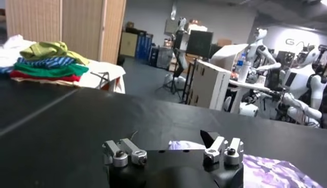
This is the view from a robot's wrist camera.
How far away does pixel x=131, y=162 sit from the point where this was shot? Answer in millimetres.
158 mm.
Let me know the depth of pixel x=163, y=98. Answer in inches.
124.6 in.
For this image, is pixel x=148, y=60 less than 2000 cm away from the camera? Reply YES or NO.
YES.
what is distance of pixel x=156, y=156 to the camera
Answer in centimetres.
16.5 cm.
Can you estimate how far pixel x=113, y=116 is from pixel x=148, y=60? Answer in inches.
270.8 in.
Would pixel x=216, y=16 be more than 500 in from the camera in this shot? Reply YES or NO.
NO.
